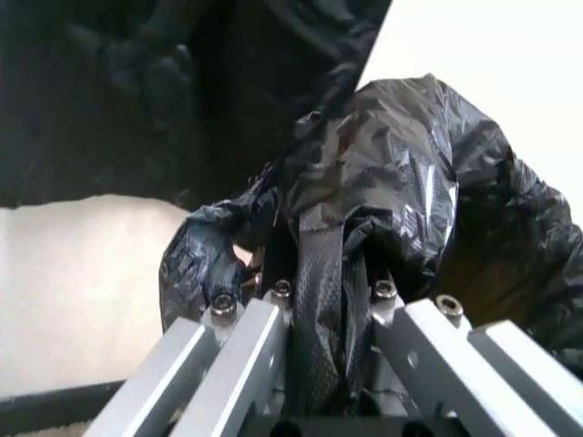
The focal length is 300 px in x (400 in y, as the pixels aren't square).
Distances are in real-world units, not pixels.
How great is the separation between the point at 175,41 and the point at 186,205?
144mm

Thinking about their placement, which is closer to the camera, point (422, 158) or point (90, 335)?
point (422, 158)

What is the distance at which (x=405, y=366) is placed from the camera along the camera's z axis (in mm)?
82

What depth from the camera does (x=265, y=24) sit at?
0.28m

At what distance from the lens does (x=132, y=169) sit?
297 millimetres

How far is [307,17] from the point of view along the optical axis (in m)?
0.29

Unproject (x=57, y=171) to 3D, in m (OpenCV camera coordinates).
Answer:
(-0.188, -0.031, 0.237)

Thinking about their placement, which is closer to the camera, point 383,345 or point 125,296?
point 383,345

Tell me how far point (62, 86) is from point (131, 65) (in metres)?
0.06

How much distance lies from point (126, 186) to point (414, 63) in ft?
1.31

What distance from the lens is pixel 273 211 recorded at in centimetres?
13.0

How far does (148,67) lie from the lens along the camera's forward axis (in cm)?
26.4

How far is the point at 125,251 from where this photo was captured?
0.36 meters

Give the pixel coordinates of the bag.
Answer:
(392, 182)

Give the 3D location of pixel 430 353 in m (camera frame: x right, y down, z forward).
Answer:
(0.034, 0.024, 0.071)

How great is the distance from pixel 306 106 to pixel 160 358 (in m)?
0.29

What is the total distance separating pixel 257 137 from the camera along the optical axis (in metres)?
0.33

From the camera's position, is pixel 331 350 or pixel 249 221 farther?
pixel 249 221
